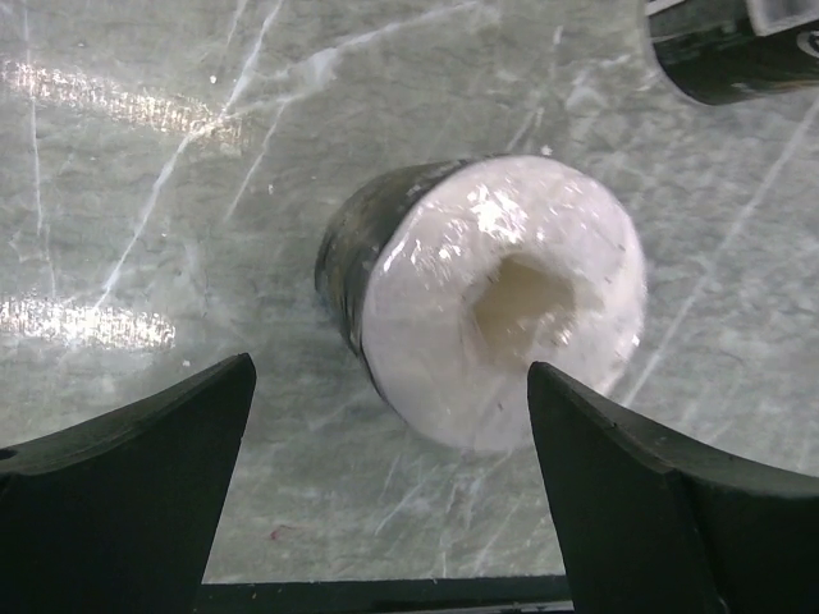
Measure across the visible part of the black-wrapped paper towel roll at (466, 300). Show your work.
Physical size ~ 9.5 cm
Edges: (366, 366), (617, 202)
Apparent size = sqrt((617 - 366)**2 + (366 - 202)**2) = 300 px
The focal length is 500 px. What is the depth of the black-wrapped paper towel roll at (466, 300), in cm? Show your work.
Distance from the camera = focal length * physical size / apparent size = 500 * 9.5 / 300 = 15.8 cm
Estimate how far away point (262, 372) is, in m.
0.243
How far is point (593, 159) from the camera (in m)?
0.273
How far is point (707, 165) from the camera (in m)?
0.296
